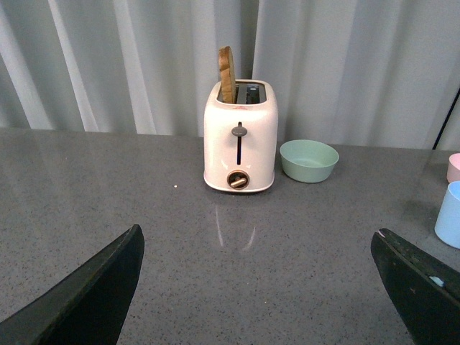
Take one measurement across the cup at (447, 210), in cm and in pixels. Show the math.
True size ~ 8.6 cm
Opposite edges: (447, 189), (447, 244)
Apparent size = 244 - 189 = 55 px
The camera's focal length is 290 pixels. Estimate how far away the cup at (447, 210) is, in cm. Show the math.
Depth = focal length * true size / apparent size = 290 * 8.6 / 55 = 45.3 cm
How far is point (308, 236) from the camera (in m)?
0.450
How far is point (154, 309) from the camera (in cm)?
34.1
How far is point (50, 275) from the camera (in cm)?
38.2
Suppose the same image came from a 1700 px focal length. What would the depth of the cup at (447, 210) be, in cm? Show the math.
Depth = focal length * true size / apparent size = 1700 * 8.6 / 55 = 265.8 cm
